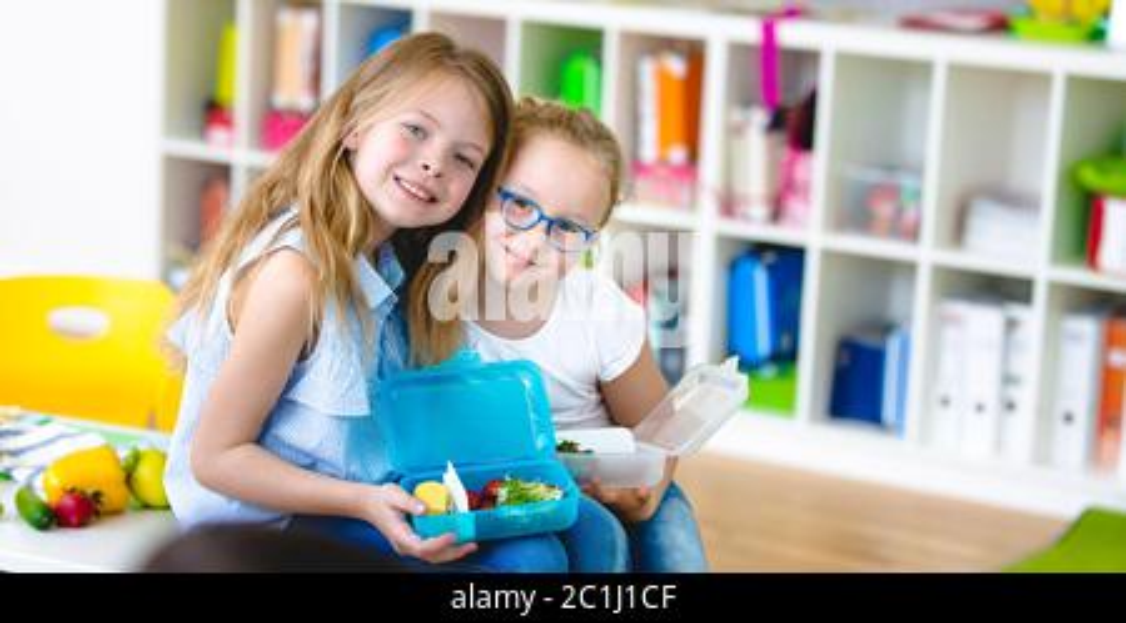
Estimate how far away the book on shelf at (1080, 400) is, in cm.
362.4
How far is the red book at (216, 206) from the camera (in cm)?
434.8
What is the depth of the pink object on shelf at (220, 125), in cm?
427.7
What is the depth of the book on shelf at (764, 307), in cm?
391.4
